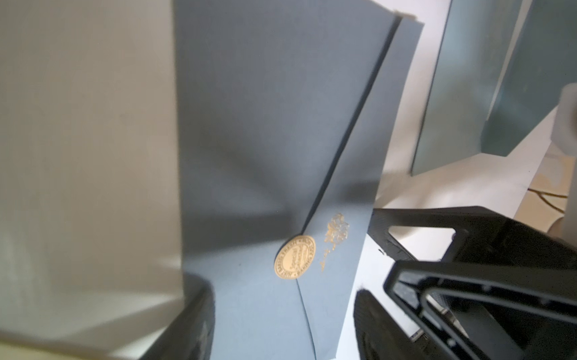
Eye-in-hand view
- How much distance lies between pixel (194, 307) and pixel (54, 278), point to point? (in millimetres) A rough figure will do. Format: JSON
- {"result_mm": 42}
- How much distance lies between pixel (127, 191) and pixel (171, 320), point to point? (in millimetres) A rough figure will do. Format: JSON
- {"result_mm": 56}
- How much distance lies between pixel (213, 268) and pixel (246, 89), point to point? (in millimetres) A rough figure will do. Format: JSON
- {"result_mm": 68}
- distance camera pixel (194, 307)
(in millimetres) A rough figure will do. Format: JSON
- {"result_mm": 81}
